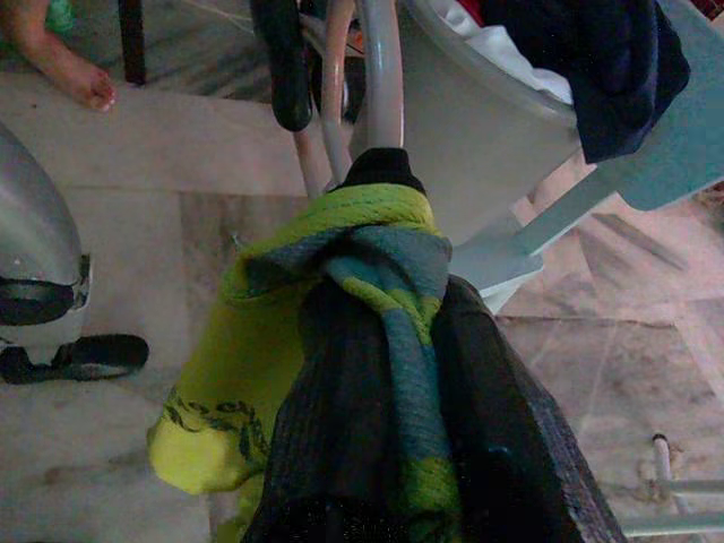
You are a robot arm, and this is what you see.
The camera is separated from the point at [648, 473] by 0.970 m.
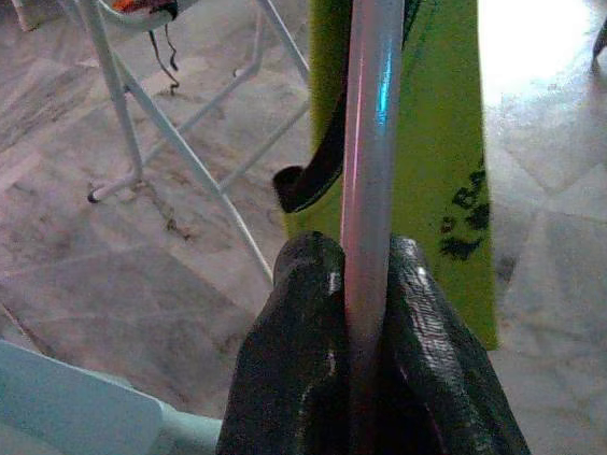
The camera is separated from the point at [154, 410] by 0.464 m.
